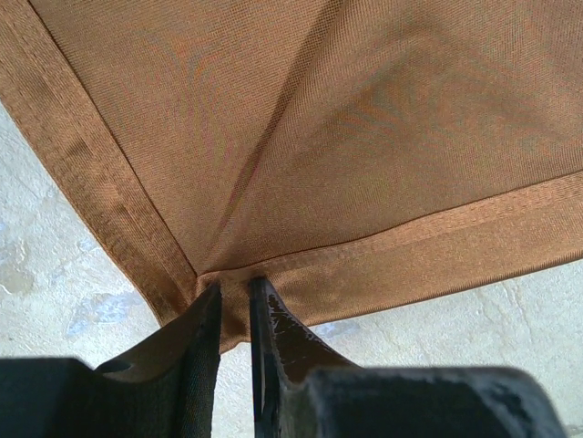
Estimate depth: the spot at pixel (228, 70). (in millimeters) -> About 109 mm from the camera.
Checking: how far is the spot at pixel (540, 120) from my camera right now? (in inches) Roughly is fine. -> It's about 5 in away.
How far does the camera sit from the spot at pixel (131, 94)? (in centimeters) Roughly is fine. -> The camera is 11 cm from the spot at pixel (131, 94).
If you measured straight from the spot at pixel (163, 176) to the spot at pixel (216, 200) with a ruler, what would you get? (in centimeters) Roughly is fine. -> Looks like 2 cm.
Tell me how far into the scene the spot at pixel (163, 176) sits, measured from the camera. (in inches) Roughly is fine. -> It's 5 in away.
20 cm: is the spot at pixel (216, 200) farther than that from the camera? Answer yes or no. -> no
